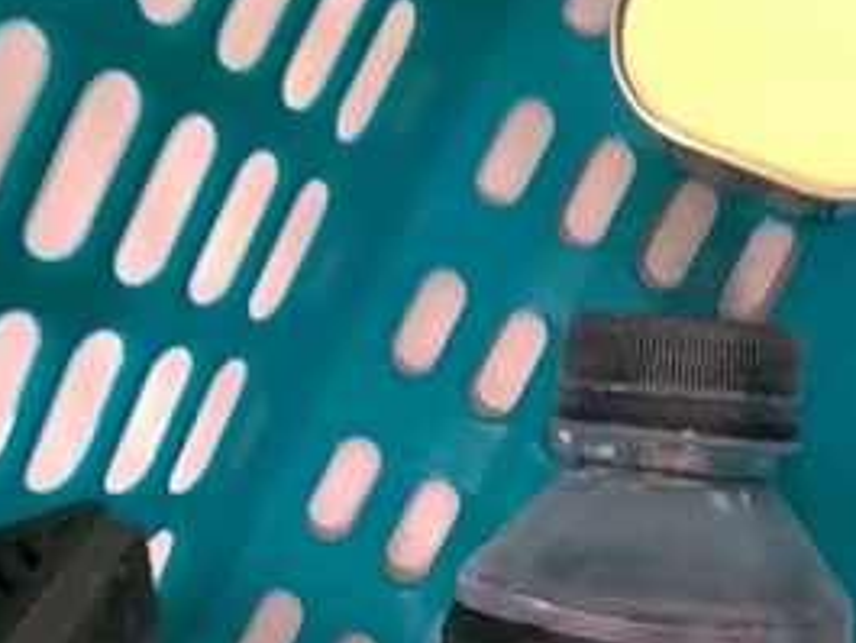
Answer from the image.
Q: Suppose two copies of the teal basket at column 104, row 105 slid sideways at the same speed in opposite directions. Which way, right or left, is the one that exits the photo last going?
A: Right
Q: Would you need to add to the teal basket at column 104, row 105's x-coordinate to reach the centre's x?
A: Yes
